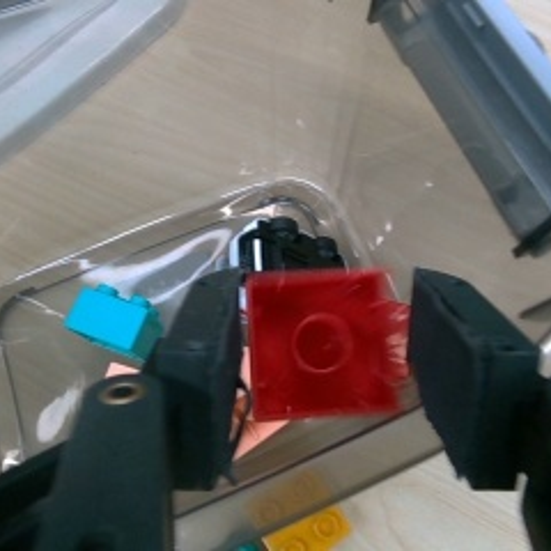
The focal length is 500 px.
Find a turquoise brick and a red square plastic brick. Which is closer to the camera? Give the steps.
Turquoise brick: at (111, 320), depth ≈ 21.1 cm
Red square plastic brick: at (320, 345), depth ≈ 9.6 cm
Depths: 9.6 < 21.1
Answer: red square plastic brick
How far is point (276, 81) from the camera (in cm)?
29.7
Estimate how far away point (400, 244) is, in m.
0.220
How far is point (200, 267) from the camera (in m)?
0.255
